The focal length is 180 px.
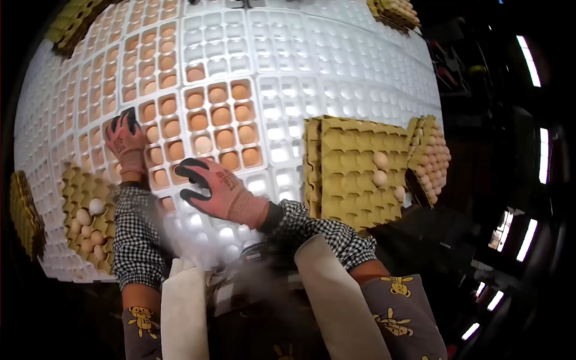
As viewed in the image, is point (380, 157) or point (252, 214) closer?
point (252, 214)

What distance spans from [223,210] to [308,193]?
9.68 inches

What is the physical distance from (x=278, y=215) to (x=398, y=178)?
1.242ft

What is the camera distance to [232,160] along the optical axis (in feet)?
1.476

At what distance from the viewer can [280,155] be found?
0.507 m

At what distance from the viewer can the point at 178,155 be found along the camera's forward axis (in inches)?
15.21

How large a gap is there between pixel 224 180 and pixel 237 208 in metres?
0.048

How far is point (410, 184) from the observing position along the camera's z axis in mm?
597

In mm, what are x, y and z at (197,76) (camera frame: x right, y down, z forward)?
(-210, -252, 360)

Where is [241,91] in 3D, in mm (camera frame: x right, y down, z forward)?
(-110, -231, 432)

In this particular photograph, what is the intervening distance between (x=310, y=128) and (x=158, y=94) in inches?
15.00

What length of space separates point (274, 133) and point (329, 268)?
0.394 meters

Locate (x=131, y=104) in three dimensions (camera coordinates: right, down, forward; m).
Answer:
(-0.374, -0.187, 0.305)

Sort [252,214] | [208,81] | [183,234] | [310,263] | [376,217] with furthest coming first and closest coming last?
1. [376,217]
2. [183,234]
3. [208,81]
4. [252,214]
5. [310,263]

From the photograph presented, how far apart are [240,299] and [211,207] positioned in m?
0.146

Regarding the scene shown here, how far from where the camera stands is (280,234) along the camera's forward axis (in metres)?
0.272

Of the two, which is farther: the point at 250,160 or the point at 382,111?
the point at 382,111

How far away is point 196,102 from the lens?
0.387m

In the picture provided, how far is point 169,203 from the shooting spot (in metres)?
0.386

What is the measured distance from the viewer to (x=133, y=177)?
0.296 metres

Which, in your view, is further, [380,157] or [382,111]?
[382,111]

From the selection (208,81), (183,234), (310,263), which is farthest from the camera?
(183,234)

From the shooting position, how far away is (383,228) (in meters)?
1.807
